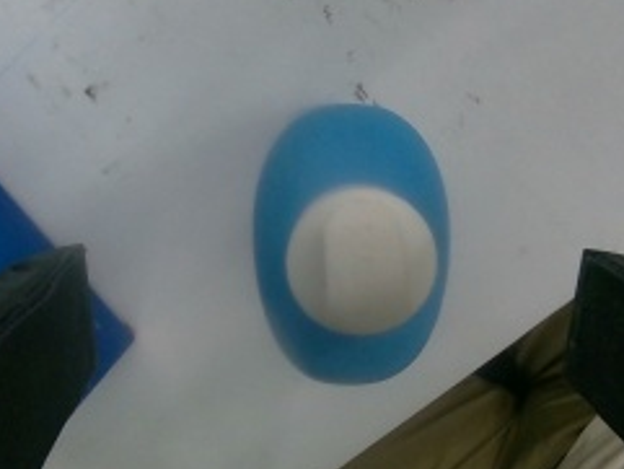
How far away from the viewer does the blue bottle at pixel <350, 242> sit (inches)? 4.6 in
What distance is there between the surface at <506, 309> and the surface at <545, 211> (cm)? 5.8 cm
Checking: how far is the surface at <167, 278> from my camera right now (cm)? 31.6 cm
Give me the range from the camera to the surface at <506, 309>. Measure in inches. 12.7 in
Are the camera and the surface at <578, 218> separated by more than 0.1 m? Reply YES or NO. YES
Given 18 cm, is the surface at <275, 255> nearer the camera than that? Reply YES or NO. YES
